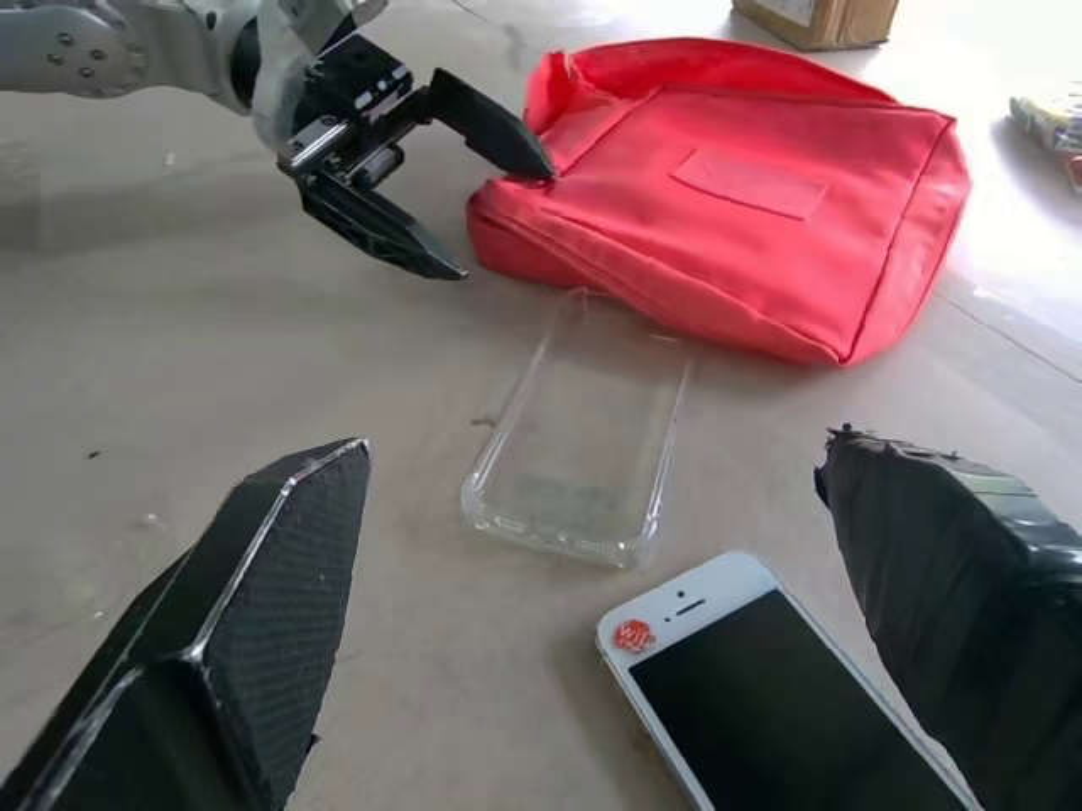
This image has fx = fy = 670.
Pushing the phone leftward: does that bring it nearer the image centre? Yes.
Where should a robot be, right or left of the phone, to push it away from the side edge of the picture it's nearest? Right.
